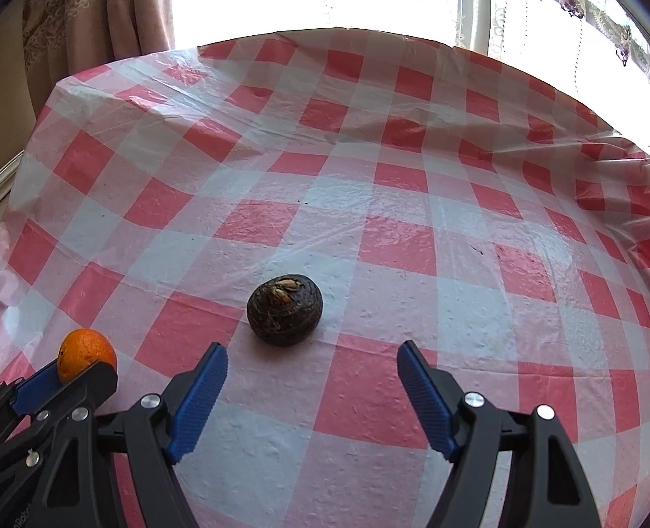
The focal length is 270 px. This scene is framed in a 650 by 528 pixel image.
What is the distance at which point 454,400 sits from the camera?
0.238 ft

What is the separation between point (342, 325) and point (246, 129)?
28.1 centimetres

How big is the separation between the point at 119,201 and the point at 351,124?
0.977ft

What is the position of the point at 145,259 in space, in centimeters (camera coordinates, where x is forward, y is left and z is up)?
(18.5, 14.4, 0.5)

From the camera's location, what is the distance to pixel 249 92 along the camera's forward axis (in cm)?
33.4

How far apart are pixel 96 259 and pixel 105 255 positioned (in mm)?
11

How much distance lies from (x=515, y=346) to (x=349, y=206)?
0.553 ft

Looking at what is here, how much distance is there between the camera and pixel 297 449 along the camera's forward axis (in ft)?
0.34

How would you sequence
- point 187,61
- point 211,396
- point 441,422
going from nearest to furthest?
point 441,422 < point 211,396 < point 187,61

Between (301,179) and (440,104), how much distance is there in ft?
0.85

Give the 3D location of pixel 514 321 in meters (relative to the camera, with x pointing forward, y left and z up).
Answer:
(0.148, -0.128, -0.036)

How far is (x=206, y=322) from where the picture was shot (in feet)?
0.49

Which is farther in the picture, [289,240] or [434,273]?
[289,240]

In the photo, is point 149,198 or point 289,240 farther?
point 149,198

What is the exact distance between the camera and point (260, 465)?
0.10 meters

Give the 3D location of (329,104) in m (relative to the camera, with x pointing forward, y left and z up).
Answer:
(0.340, -0.009, 0.227)

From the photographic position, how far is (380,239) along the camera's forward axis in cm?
20.0

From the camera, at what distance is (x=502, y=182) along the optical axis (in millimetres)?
289

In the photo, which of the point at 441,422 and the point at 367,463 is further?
the point at 367,463

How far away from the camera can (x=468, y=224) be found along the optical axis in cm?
21.9

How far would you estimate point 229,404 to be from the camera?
0.380 ft

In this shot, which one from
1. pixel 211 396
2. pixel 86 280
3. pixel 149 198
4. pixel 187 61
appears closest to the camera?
pixel 211 396

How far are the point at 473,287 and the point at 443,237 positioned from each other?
5.2 centimetres
